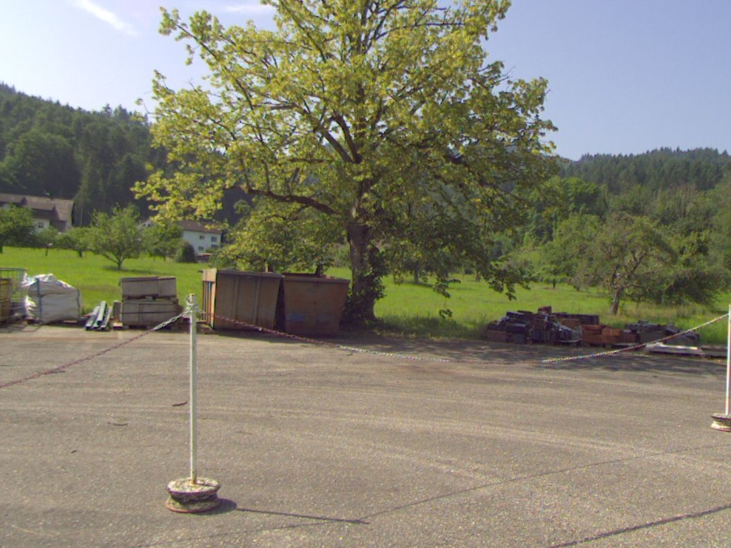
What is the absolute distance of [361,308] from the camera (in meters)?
19.1

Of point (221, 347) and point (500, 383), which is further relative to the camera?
point (221, 347)

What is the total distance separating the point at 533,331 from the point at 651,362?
13.0 ft

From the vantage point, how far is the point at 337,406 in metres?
8.18

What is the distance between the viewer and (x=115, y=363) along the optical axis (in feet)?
35.4

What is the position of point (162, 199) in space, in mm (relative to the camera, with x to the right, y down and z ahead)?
(-5367, -1901, 19480)

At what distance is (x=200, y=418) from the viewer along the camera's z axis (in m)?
7.28

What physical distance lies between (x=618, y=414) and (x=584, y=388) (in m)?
1.79

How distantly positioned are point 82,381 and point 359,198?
29.5 feet

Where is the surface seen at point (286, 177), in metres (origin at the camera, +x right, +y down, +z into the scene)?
(-1.94, -2.31, 18.17)

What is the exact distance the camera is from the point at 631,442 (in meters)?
6.93

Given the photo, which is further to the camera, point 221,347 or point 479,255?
point 479,255

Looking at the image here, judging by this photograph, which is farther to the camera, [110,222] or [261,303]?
[110,222]

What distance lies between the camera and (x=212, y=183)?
15.8 metres

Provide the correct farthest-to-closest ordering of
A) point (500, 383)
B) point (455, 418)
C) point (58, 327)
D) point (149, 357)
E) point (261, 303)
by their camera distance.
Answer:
point (261, 303), point (58, 327), point (149, 357), point (500, 383), point (455, 418)

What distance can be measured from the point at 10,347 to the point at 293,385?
532 centimetres

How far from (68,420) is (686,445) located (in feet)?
19.7

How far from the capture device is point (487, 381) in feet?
35.1

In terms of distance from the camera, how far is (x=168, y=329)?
51.6 ft

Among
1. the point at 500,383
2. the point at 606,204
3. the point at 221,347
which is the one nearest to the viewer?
the point at 500,383

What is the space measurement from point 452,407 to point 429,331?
961cm

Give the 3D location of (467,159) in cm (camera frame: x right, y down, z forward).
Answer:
(246, -266, 1765)

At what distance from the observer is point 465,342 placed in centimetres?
1630
